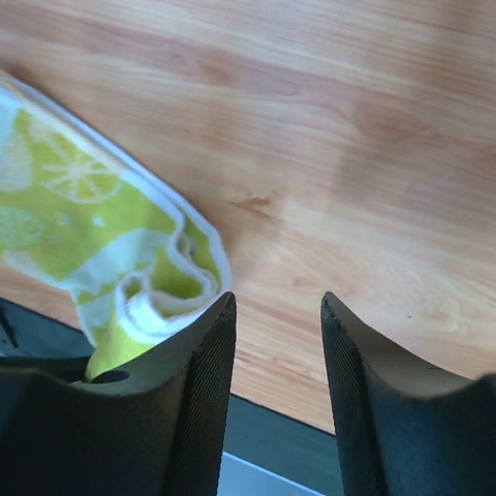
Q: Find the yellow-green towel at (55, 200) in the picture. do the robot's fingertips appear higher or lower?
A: lower
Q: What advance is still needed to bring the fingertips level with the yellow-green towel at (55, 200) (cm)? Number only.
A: 8.9
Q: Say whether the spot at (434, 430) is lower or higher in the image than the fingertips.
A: lower
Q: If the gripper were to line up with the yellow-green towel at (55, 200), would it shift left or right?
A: left
